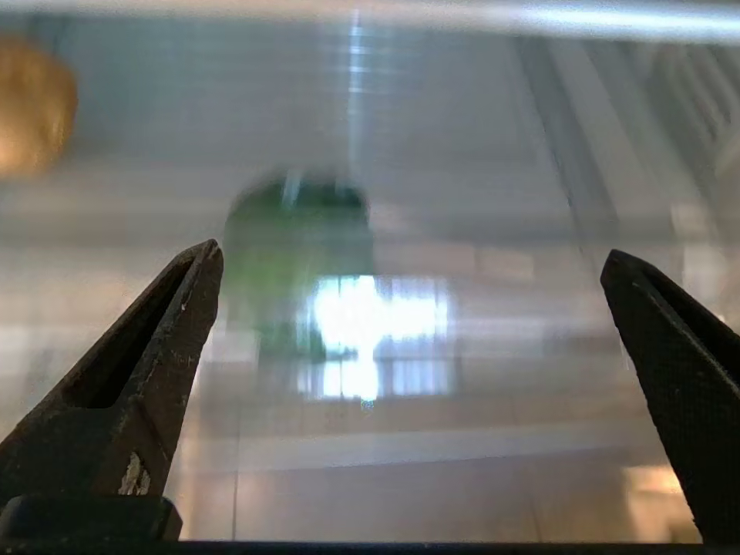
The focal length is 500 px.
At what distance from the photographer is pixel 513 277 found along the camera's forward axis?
0.295 meters

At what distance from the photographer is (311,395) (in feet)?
0.945

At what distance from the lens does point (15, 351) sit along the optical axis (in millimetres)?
284

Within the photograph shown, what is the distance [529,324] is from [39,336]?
11.53 inches

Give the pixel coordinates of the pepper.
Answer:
[292,232]

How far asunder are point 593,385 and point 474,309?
0.277 feet

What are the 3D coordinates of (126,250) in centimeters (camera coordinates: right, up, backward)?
(-13.1, 1.5, -27.1)

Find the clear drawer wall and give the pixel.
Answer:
(419, 462)

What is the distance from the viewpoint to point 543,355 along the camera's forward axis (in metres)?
0.306

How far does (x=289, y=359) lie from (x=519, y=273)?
0.145 m

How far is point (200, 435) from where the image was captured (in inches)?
10.79

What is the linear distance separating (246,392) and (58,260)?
0.398 ft

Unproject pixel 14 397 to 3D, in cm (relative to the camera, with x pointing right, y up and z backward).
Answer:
(-19.4, -6.5, -27.3)

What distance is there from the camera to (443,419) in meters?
0.290

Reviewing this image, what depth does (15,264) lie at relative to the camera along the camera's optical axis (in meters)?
0.260

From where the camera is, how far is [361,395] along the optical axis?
0.291 metres
